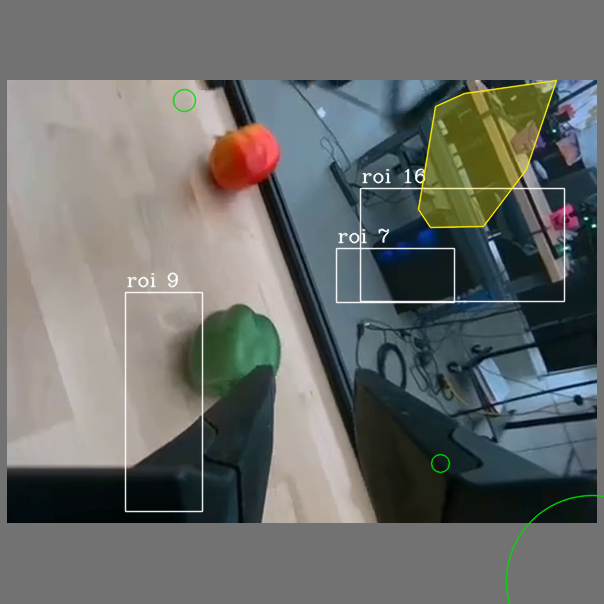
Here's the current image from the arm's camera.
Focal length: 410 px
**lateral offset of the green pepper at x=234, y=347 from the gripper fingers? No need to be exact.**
Left 5 centimetres

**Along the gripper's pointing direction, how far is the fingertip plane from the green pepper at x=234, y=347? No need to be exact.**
Around 22 centimetres

